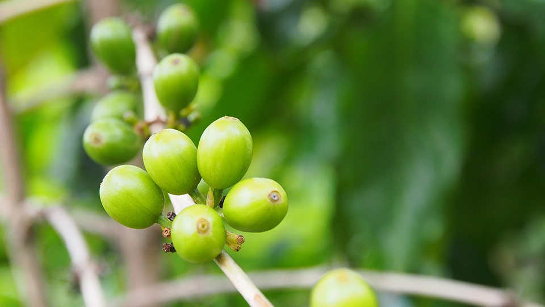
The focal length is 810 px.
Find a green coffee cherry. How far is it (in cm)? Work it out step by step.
Position in the image: (224, 152)
Opposite edges: (216, 188), (232, 117)
Size in the image = √((232 − 216)² + (188 − 117)²) = 73 px
True size ≈ 1.5 cm
Depth = focal length × true size / size in the image = 810 × 1.5 / 73 = 16.6 cm
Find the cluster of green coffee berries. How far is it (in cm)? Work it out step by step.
Position in the image: (174, 149)
Opposite edges: (105, 20), (235, 249)
Size in the image = √((235 − 105)² + (249 − 20)²) = 263 px
True size ≈ 5.5 cm
Depth = focal length × true size / size in the image = 810 × 5.5 / 263 = 16.9 cm
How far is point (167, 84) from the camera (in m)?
0.199
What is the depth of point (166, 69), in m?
0.199
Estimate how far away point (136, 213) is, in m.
0.169
